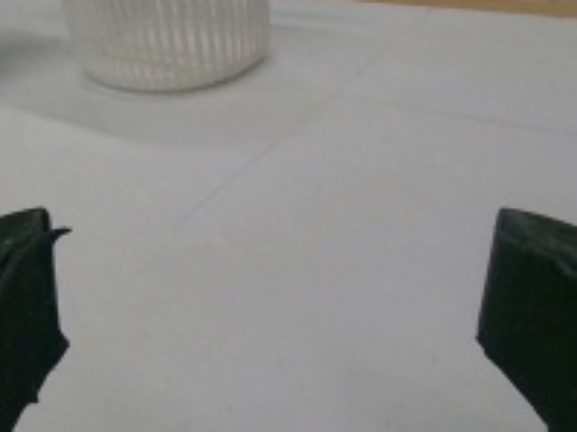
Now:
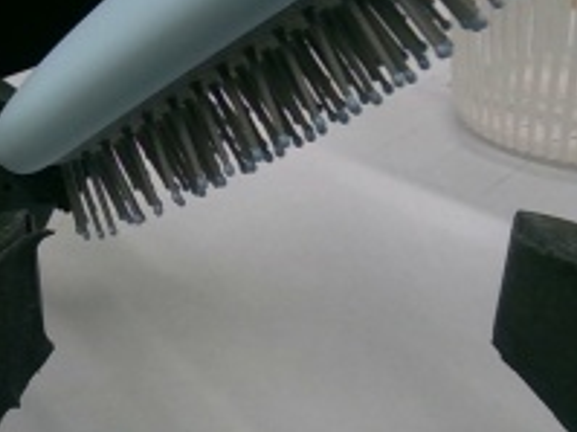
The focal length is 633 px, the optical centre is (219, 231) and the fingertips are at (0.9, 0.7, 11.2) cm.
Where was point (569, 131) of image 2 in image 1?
[158, 71]
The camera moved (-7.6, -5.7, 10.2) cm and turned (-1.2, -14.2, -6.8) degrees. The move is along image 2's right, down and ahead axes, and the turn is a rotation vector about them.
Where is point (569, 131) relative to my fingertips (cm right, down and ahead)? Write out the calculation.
In image 1: (158, 71)
Lens distortion: small
Without the rotation = (158, 71) rotated by (1.2, 14.2, 6.8) degrees = (336, 58)
Parallax in x = 336 − 569 = -233 px
Pixels from centre = 336 − 219 = 117 px
Depth = (focal length × move right − pixels from centre × move ahead) ÷ parallax = (633 × (-7.6) − 117 × 10.2) ÷ (-233) = (-4810.8 − 1193.4) ÷ (-233) = -6004.2 ÷ (-233) = 25.8 cm
Right of the camera = (x − centre x) × depth ÷ focal length = (569 − 219) × 25.8 ÷ 633 = 14.3 cm
Down from the camera = (y − centre y) × depth ÷ focal length = (131 − 231) × 25.8 ÷ 633 = -4.1 cm
Offset = (right, down, depth) − fingertips = (14.3, -4.1, 25.8) − (0.9, 0.7, 11.2) = (13.4, -4.8, 14.6) cm
Between the fingers? no
